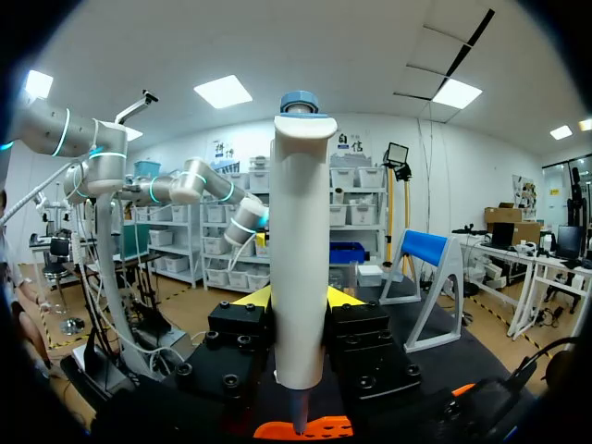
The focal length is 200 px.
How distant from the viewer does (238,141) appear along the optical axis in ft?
9.586

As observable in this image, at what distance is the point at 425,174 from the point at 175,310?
3.758 metres

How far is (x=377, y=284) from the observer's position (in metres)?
0.791

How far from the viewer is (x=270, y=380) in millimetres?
274

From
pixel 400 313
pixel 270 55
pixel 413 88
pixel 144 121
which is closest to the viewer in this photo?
pixel 400 313

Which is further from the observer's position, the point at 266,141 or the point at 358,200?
the point at 266,141

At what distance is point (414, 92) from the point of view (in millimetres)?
1803

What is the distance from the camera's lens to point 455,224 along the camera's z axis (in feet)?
7.670

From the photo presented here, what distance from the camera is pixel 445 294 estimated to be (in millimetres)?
1950

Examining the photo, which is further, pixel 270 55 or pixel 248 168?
pixel 248 168

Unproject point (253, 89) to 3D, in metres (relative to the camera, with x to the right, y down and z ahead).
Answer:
(-0.592, -1.634, 2.068)

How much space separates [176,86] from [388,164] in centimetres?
273.7

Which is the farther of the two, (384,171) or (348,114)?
(348,114)

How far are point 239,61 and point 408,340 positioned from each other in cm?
242.5

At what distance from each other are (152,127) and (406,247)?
407.7 cm

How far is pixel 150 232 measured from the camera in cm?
266.3

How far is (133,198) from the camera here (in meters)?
0.699

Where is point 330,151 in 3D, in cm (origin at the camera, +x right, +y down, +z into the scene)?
(43.8, -94.1, 267.2)

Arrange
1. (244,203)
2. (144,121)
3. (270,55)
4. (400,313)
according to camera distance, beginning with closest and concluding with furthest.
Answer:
(400,313)
(244,203)
(270,55)
(144,121)

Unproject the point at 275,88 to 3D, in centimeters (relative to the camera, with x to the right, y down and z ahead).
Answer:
(-31.5, -162.3, 207.2)

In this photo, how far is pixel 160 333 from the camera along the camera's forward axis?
817mm

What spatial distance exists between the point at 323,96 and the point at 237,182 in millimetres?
1630

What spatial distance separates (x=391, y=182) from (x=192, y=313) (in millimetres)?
2627
